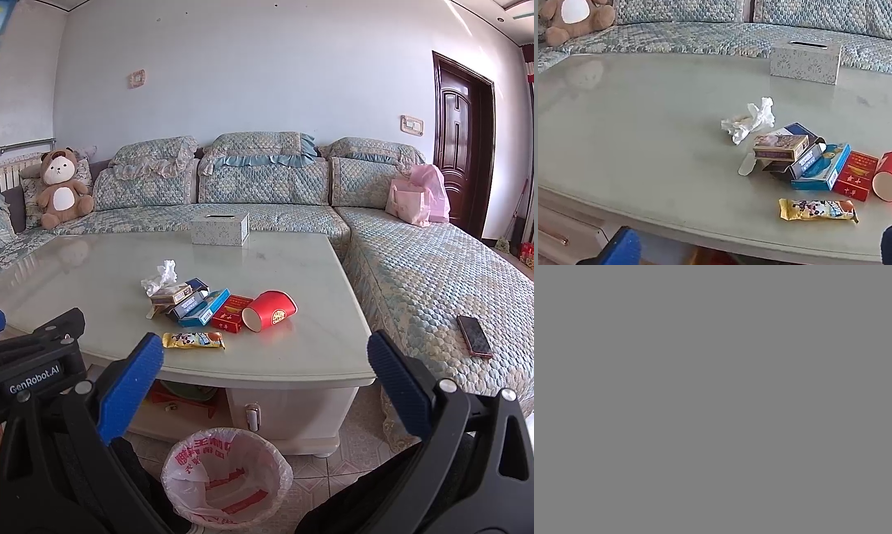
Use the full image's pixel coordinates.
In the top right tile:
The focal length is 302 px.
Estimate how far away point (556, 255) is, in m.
0.705
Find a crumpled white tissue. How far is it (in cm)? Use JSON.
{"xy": [752, 119], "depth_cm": 57.0}
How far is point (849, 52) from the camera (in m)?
1.235
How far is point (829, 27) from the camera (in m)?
1.559
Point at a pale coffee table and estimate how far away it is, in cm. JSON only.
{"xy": [617, 136], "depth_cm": 57.9}
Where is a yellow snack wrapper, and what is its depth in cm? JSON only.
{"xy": [817, 209], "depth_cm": 39.4}
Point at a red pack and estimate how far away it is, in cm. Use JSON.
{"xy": [855, 175], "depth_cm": 45.7}
